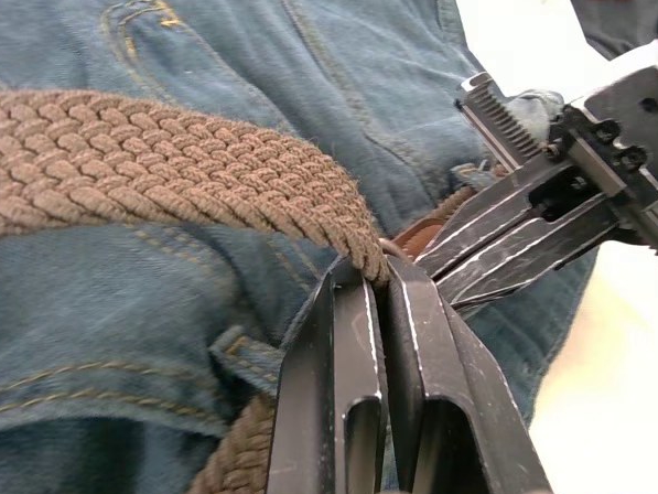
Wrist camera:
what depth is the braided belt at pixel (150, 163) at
roughly 6.5 cm

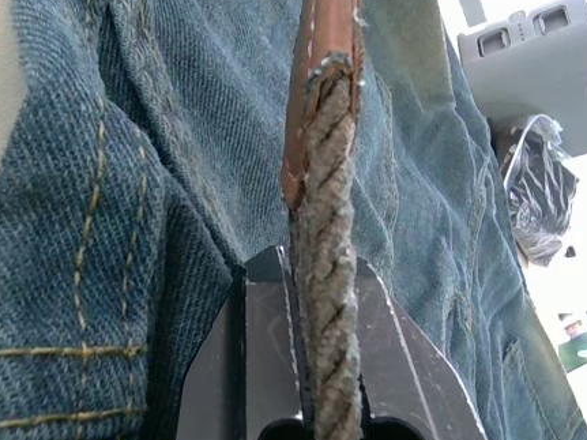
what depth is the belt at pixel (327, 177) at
roughly 6.2 cm

